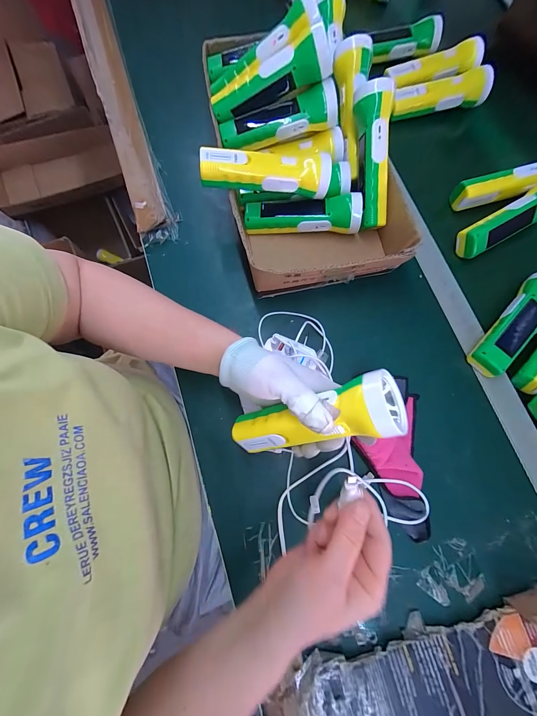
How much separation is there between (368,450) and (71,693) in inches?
12.20

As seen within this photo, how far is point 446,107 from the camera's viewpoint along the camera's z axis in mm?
505

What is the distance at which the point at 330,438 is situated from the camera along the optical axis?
25.5cm

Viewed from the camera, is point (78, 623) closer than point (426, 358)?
Yes

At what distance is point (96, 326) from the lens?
0.995ft

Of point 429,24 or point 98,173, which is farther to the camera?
point 98,173

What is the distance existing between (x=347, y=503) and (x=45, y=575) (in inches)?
8.32

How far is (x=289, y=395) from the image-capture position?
227 millimetres

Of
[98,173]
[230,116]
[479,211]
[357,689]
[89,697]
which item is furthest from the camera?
[98,173]

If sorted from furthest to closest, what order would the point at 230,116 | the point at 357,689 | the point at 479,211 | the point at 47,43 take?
1. the point at 47,43
2. the point at 479,211
3. the point at 230,116
4. the point at 357,689

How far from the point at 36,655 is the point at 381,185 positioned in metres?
0.553

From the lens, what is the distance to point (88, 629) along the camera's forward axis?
0.173 meters

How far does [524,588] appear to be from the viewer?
0.322m

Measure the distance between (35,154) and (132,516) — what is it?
1.365 m

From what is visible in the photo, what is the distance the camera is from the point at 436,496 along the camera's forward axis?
0.351m

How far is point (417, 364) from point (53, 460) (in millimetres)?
431

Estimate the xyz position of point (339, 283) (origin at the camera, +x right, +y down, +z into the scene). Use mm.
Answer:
(107, -112, 418)

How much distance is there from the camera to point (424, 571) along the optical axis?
331 mm

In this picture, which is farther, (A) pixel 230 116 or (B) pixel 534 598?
(A) pixel 230 116

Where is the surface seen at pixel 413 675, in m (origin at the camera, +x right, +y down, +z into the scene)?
(0.156, 0.341, 0.297)

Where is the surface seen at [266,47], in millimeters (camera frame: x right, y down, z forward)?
(-3, -425, 379)

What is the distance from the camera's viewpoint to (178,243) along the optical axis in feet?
1.430

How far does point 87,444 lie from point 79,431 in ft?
0.042
